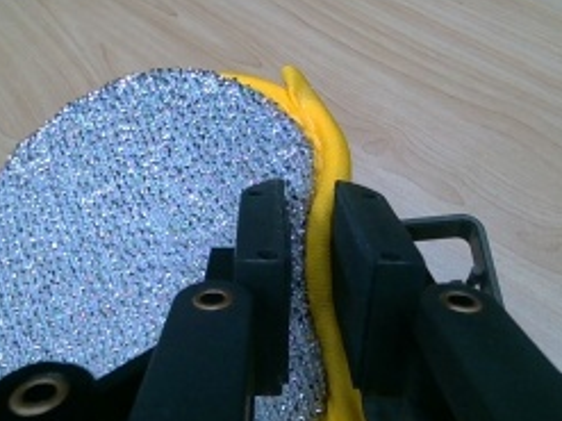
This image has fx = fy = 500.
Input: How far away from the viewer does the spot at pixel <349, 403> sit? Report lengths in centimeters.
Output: 9.4 centimeters
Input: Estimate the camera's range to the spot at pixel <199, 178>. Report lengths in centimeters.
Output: 12.0 centimeters
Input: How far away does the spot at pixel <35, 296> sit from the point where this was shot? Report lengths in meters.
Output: 0.116 meters
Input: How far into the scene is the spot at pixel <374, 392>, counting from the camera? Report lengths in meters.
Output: 0.083 meters
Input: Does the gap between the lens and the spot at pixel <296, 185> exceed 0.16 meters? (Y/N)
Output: N
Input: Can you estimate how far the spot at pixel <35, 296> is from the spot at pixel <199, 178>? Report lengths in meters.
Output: 0.048 meters
